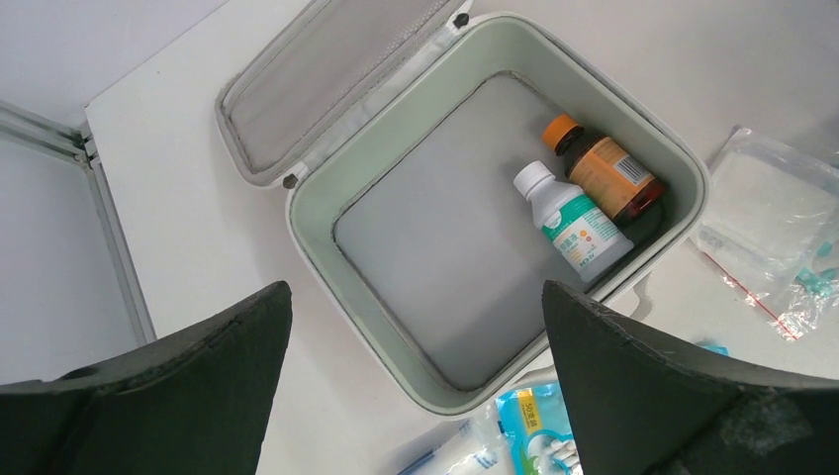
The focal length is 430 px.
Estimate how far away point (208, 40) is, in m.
0.52
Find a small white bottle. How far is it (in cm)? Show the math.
Position in the image: (590, 241)
Edges: (525, 167), (611, 266)
Size in pixels = sqrt((611 - 525)**2 + (266 - 167)**2) = 131 px
True size ~ 10.0 cm
Distance from the camera = focal length * true size / size in pixels = 430 * 10.0 / 131 = 32.8 cm
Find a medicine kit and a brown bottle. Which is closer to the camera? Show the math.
Medicine kit: pixel (386, 113), depth ~ 34.2 cm
Brown bottle: pixel (621, 187), depth ~ 31.1 cm
Comparison: 31.1 < 34.2
Closer to the camera: brown bottle
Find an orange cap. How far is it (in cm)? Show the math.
Position in the image: (557, 129)
Edges: (545, 144), (570, 117)
Size in pixels = sqrt((570 - 545)**2 + (144 - 117)**2) = 37 px
True size ~ 2.8 cm
Distance from the camera = focal length * true size / size in pixels = 430 * 2.8 / 37 = 32.5 cm
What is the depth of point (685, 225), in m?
0.27
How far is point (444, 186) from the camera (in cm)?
39.3
